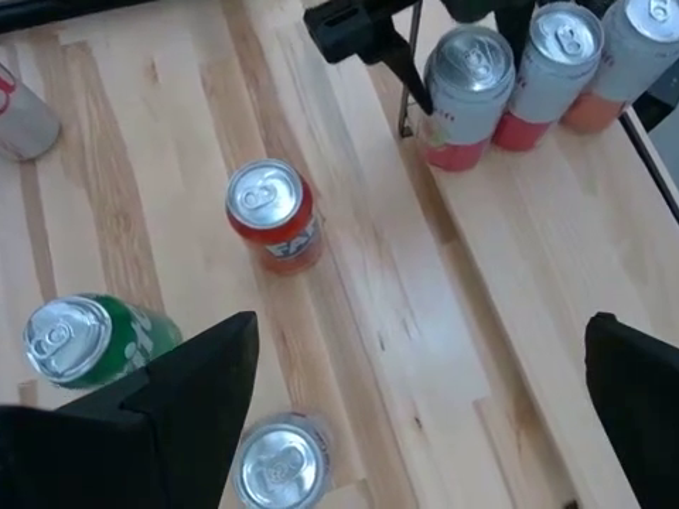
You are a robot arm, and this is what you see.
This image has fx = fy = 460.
In the camera view, does sliding the green can at pixel (x=95, y=337) away from the red strawberry can at pixel (x=468, y=72) mean moving it left or right?
Options: right | left
left
Which image half, right or left, should the arm drop a lid in so it is on the other side from the red strawberry can at pixel (x=468, y=72)?
Options: left | right
left
